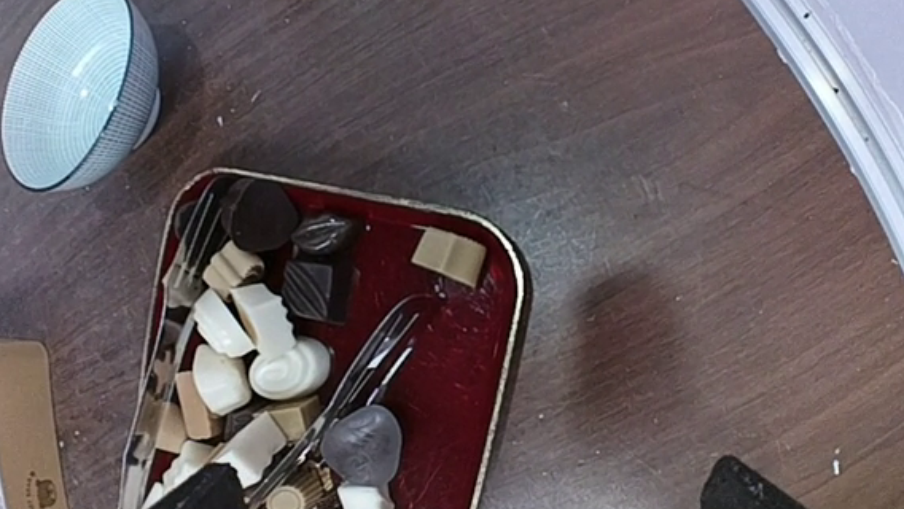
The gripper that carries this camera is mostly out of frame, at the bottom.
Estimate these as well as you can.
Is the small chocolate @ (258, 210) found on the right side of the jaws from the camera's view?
nope
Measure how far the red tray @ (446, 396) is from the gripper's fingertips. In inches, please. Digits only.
4.7
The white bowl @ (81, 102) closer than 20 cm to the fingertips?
nope
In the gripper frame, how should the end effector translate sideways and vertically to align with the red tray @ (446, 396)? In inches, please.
left by 0.3; down by 2.6
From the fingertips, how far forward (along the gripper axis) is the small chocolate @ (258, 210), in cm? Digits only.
13.6
